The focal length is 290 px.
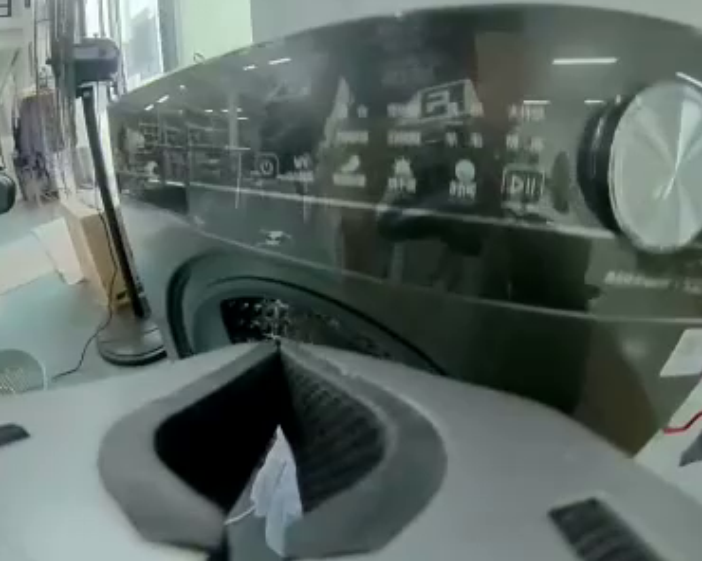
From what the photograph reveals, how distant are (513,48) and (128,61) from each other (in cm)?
259.7

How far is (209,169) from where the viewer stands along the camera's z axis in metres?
0.168

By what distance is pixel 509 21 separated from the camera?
0.323ft

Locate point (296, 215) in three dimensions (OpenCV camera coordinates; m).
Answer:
(-0.030, -0.037, 0.158)

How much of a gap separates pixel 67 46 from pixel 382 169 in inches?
38.61

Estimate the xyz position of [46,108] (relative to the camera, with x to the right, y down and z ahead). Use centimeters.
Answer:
(-297.0, -154.1, 144.4)

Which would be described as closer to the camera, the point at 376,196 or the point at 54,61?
the point at 376,196

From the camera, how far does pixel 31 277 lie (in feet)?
3.577

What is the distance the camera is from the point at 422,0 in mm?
565

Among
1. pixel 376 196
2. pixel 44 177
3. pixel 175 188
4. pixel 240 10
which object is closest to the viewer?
pixel 376 196

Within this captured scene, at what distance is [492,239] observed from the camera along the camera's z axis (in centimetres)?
14.3

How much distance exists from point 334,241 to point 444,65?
4.18 inches

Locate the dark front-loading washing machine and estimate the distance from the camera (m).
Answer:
(433, 179), 0.135 m

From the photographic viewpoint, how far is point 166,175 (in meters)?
0.191

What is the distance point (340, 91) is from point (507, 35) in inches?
3.46

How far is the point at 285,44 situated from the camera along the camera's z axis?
115mm

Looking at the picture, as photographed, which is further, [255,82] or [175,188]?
[175,188]

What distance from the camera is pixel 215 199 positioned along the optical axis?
17.9cm
